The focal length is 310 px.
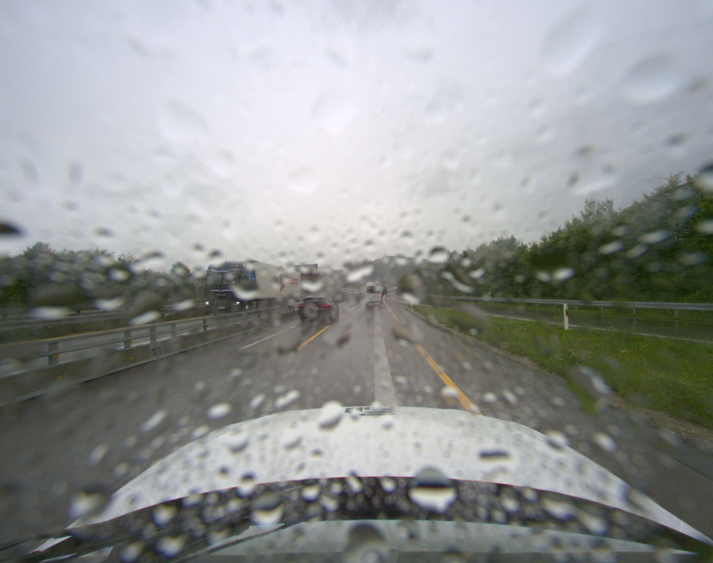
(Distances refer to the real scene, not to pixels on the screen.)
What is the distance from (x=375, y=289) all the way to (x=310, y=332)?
1858cm

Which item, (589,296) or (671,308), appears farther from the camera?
(589,296)

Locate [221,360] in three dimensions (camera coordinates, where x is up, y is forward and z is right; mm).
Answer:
(-2768, 10950, -4746)

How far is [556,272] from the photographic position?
27.5 m

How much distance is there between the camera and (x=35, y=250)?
1487 inches

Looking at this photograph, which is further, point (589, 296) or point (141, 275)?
point (141, 275)

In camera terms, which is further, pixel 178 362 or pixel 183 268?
pixel 183 268

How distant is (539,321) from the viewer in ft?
42.3

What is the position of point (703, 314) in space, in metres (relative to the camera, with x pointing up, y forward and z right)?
(-1.72, 15.37, 18.18)

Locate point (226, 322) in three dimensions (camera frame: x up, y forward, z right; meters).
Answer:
(-1.47, 11.21, -4.66)

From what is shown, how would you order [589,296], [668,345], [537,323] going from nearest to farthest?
[668,345], [537,323], [589,296]

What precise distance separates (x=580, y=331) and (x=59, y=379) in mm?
13653

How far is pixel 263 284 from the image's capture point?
24.7 meters

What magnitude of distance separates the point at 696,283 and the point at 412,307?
18514 mm

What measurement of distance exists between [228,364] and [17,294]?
3930 centimetres

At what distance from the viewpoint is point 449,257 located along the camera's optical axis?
54614 millimetres

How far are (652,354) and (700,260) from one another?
15248 mm

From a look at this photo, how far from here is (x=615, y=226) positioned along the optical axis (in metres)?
22.4

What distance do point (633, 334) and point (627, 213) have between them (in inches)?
772

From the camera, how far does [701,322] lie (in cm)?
1304

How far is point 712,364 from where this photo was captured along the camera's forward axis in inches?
230

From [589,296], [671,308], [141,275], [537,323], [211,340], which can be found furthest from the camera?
[141,275]

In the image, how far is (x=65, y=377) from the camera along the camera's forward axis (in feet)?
17.4
